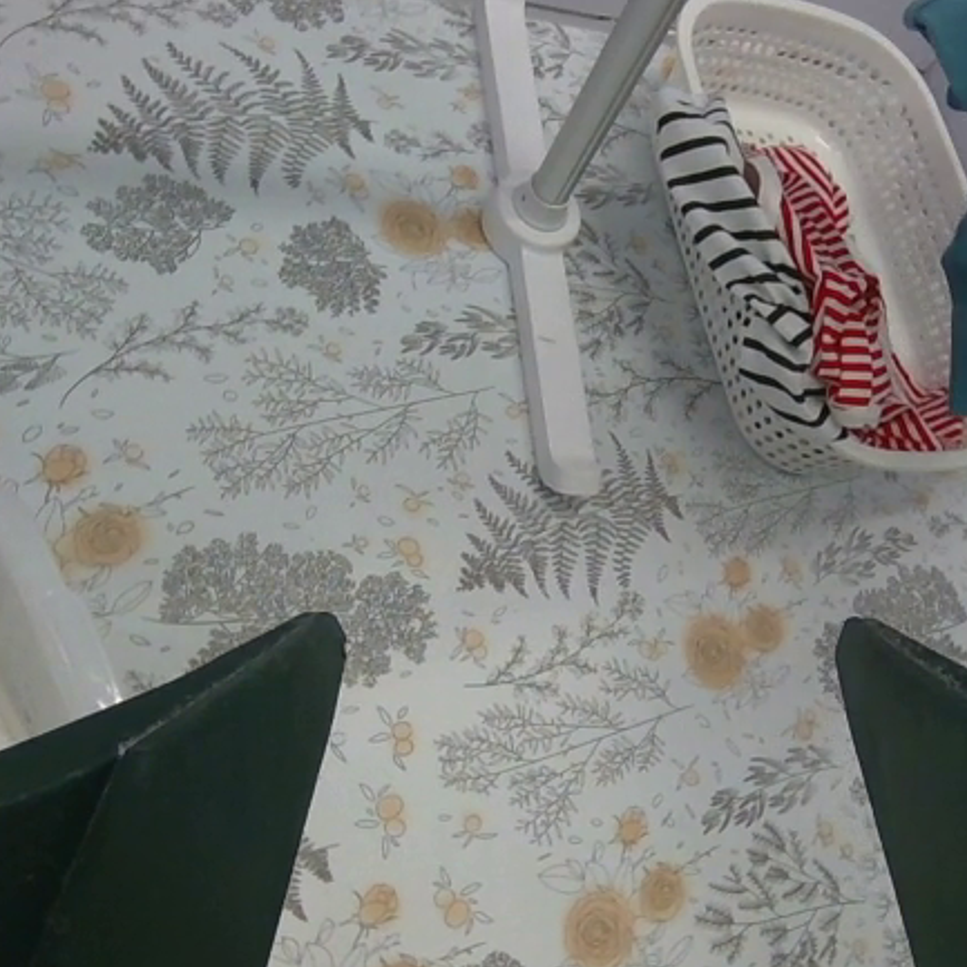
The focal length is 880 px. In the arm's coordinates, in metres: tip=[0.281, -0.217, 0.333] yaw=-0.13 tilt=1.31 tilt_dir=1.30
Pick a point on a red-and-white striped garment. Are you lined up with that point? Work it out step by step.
Red-and-white striped garment: pixel (874, 398)
Going straight down, the gripper lands at: (276, 795)
Offset right in the picture ≈ 0.270 m
Offset up in the picture ≈ 0.218 m
Picture right, in the arm's axes = (cos(yaw), sin(yaw)) = (cos(-0.13), sin(-0.13)) = (0.992, -0.130)
Picture up, in the arm's axes = (-sin(yaw), cos(yaw)) = (0.130, 0.992)
Move = offset right × picture right + offset up × picture up = 0.270 × (0.992, -0.130) + 0.218 × (0.130, 0.992) = (0.296, 0.181) m
New position = tip + move = (0.281, -0.217) + (0.296, 0.181) = (0.577, -0.036) m
Distance to move = √(0.296² + 0.181²) = 0.347 m
Lined up (within 0.02 m)? 0.347 ≥ 0.02, so no
